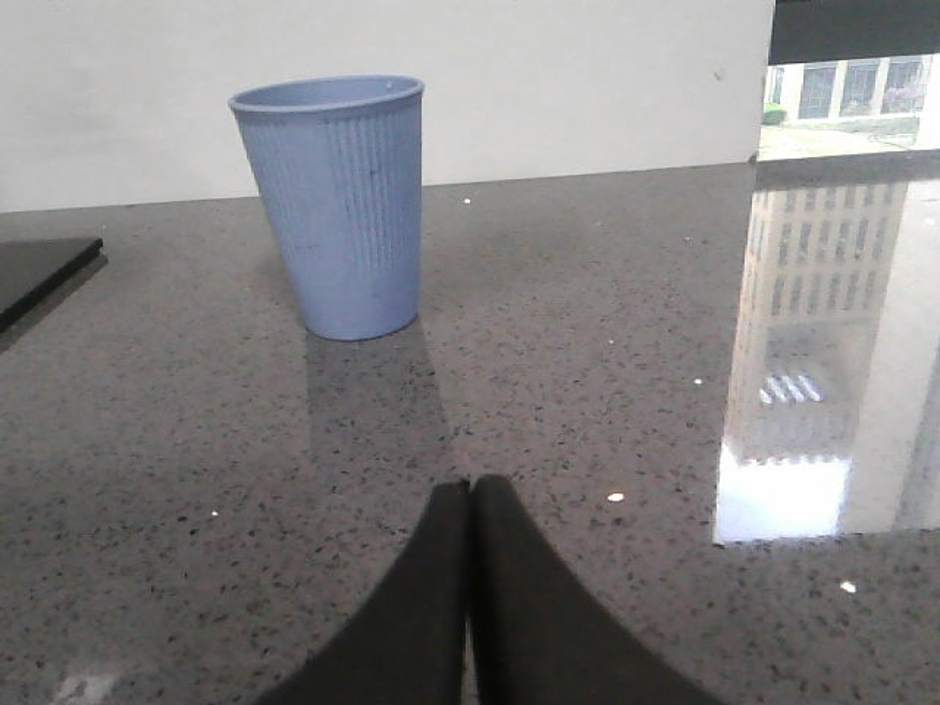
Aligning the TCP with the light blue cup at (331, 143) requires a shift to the left.
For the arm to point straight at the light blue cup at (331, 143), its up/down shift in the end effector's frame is 4 centimeters up.
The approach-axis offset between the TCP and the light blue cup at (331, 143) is 19 centimeters.
